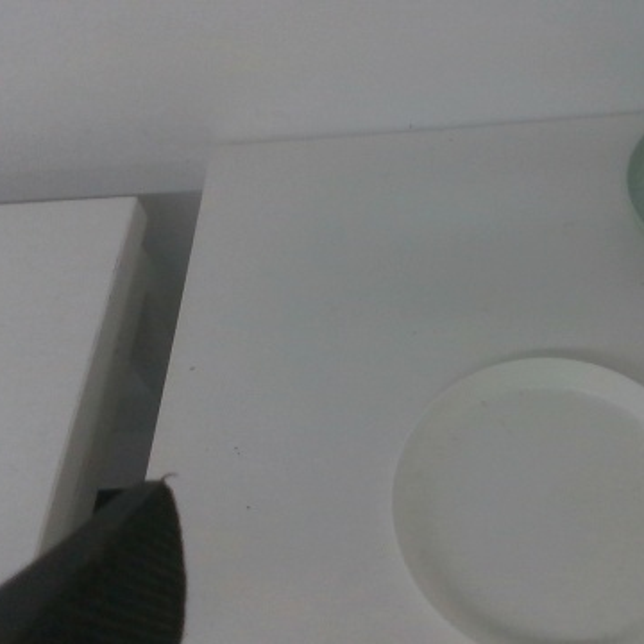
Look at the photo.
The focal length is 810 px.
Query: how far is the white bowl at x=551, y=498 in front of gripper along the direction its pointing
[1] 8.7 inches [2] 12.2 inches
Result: [2]
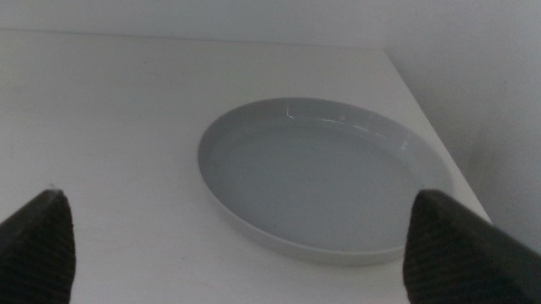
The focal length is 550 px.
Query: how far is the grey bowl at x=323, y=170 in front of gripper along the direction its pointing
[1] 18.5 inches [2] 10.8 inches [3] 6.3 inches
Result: [2]
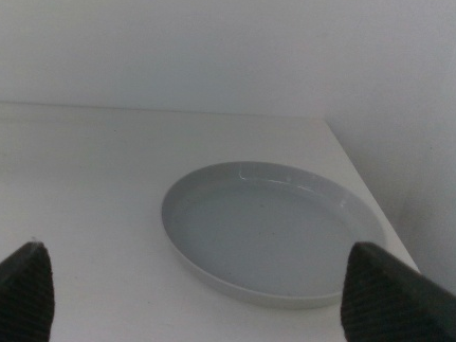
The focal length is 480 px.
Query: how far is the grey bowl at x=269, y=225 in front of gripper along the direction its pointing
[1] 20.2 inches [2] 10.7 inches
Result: [2]
